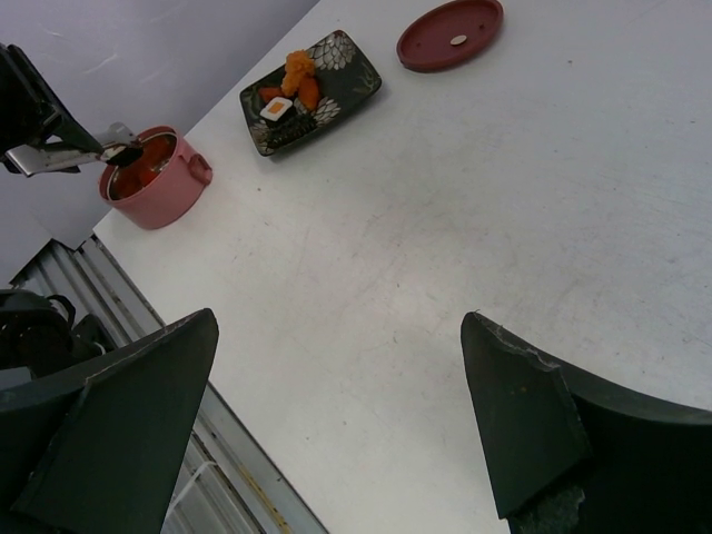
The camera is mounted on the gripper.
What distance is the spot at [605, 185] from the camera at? about 40.3 cm
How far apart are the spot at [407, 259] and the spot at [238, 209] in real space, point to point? about 26.6 cm
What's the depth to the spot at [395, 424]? about 37.0 cm
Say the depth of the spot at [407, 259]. about 44.6 cm
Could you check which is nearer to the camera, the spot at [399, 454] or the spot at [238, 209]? the spot at [399, 454]
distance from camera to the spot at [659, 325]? about 32.9 cm
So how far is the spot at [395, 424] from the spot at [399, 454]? about 2.4 cm
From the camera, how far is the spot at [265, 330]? about 47.2 cm
